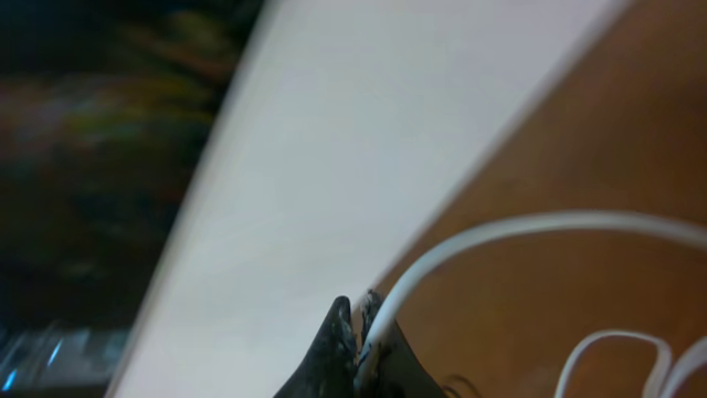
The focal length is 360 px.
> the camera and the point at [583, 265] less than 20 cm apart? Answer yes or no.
No
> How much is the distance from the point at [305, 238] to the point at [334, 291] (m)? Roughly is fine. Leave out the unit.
0.15
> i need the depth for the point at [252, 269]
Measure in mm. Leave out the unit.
662
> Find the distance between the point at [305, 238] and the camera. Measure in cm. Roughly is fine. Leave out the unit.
64
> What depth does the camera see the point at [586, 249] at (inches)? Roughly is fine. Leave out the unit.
15
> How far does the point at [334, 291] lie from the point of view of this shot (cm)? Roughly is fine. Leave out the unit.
72
